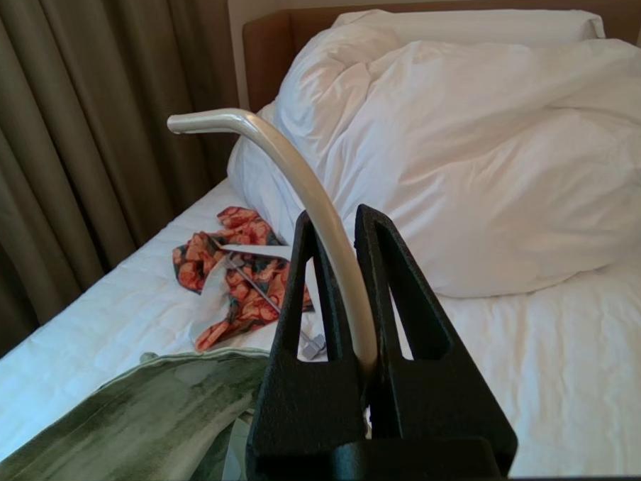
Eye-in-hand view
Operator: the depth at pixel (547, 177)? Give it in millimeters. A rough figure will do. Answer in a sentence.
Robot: Pixel (547, 177) lies at roughly 898 millimeters from the camera.
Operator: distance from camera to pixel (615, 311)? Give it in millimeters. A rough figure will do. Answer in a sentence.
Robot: In camera coordinates, pixel (615, 311) has a depth of 896 millimeters.
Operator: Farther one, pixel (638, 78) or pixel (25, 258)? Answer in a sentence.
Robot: Ranking pixel (638, 78) and pixel (25, 258) by depth, the farther comes out as pixel (25, 258).
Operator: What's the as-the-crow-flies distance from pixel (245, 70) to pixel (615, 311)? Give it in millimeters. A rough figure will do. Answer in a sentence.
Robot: Between pixel (245, 70) and pixel (615, 311), the distance is 1281 millimeters.
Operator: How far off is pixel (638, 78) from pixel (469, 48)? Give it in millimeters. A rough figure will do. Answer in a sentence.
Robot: The real-world distance between pixel (469, 48) and pixel (638, 78) is approximately 366 millimeters.
